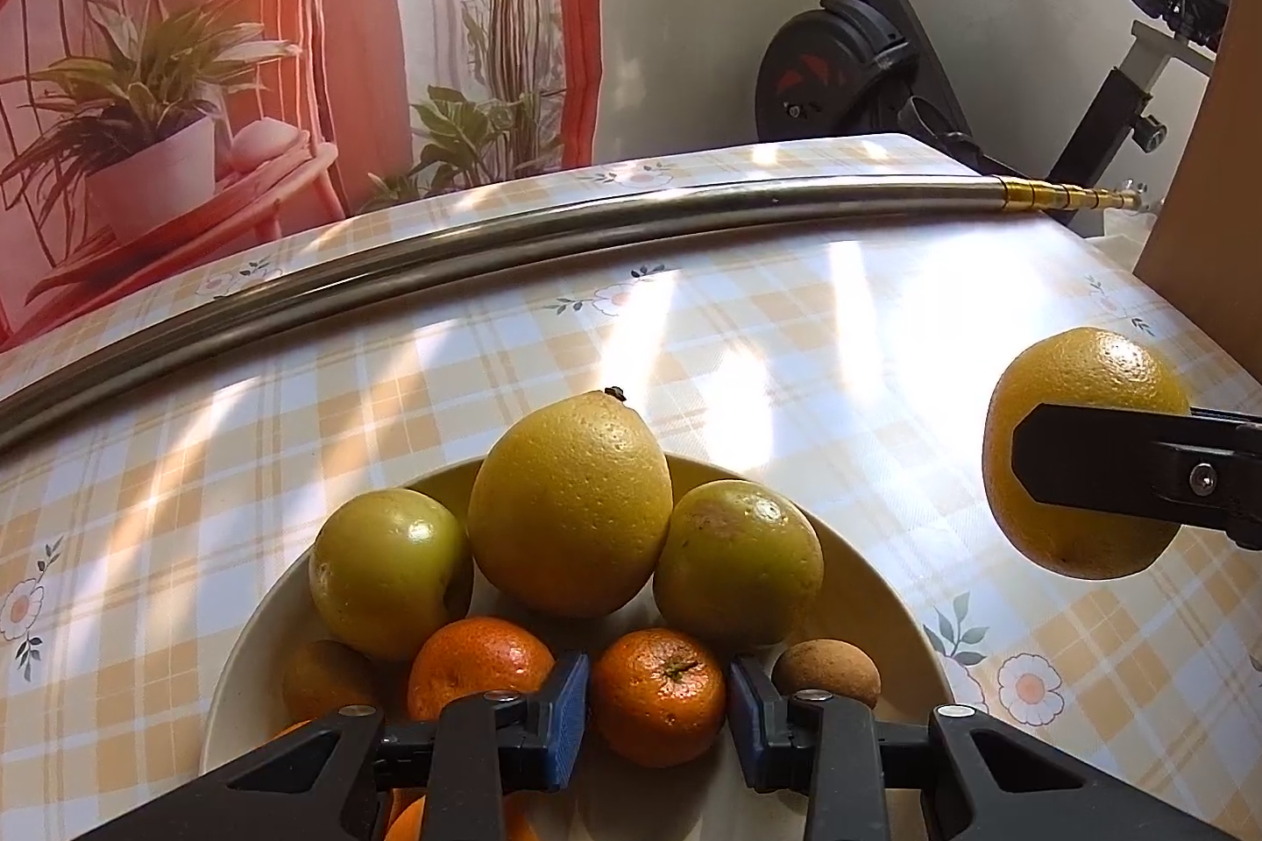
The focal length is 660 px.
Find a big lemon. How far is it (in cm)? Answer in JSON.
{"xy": [570, 493], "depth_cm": 16.2}
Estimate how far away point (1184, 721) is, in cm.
17.2
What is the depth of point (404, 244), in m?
0.29
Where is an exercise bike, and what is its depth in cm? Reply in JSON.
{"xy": [853, 67], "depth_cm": 96.3}
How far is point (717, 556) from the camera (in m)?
0.16
